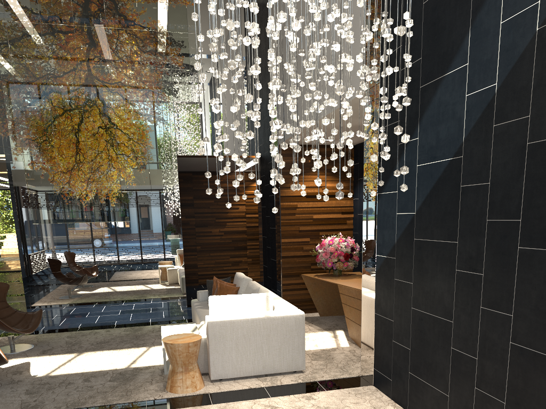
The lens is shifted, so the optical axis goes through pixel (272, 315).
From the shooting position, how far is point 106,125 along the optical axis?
7.08 metres

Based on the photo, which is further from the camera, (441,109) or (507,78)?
(441,109)

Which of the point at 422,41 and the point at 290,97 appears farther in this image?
the point at 422,41

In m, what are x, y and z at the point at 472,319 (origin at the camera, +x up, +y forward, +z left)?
(-0.03, 3.04, -1.32)

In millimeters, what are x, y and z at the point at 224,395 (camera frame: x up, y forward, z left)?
(-781, 4451, 467)

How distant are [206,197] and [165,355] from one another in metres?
7.18

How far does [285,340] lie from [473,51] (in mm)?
2981

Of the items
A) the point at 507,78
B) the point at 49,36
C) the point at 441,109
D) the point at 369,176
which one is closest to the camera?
the point at 507,78

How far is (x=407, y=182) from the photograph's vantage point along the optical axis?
3.70 metres

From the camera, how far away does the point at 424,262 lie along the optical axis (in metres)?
3.54

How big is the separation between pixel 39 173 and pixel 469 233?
21.2 ft

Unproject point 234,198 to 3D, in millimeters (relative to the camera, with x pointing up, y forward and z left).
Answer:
(783, 3103, 257)

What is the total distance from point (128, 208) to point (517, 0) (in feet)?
22.9

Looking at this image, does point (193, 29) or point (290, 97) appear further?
point (193, 29)

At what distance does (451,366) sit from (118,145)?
6.15m

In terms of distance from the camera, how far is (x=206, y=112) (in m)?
8.25

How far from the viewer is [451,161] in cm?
313

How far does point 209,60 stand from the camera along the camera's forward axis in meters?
8.09

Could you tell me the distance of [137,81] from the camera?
707 centimetres

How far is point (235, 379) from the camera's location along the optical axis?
4.84 metres

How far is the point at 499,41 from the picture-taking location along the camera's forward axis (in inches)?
103

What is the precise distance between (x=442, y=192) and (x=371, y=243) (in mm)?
1172

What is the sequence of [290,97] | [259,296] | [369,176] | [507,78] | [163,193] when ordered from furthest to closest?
[163,193] → [259,296] → [369,176] → [290,97] → [507,78]
